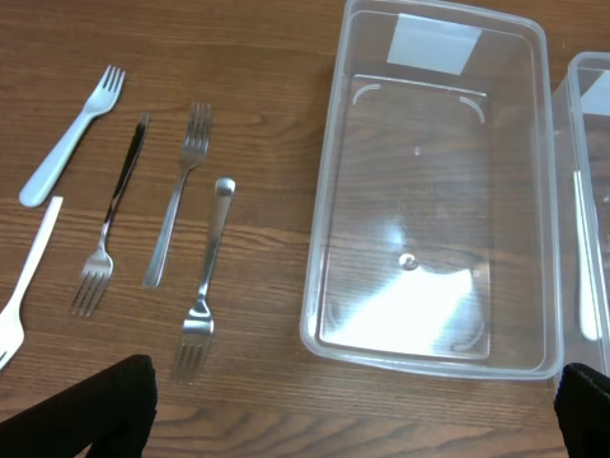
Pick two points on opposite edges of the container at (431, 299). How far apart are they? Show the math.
Actual size ≈ 19.0 cm
Edge pixels: (319, 173), (556, 202)
Apparent size = √((556 − 319)² + (202 − 173)²) = 239 px
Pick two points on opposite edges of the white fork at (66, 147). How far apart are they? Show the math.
Actual size ≈ 16.2 cm
Edge pixels: (26, 205), (121, 71)
Apparent size = √((121 − 26)² + (205 − 71)²) = 164 px
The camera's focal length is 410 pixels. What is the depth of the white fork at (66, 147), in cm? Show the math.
Distance from the camera = focal length × actual size ÷ apparent size = 410 × 16.2 ÷ 164 = 40.5 cm
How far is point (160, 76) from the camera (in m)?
0.432
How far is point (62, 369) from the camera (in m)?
0.335
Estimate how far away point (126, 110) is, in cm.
41.6
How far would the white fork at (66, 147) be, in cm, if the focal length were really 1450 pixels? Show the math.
Distance from the camera = focal length × actual size ÷ apparent size = 1450 × 16.2 ÷ 164 = 143.2 cm
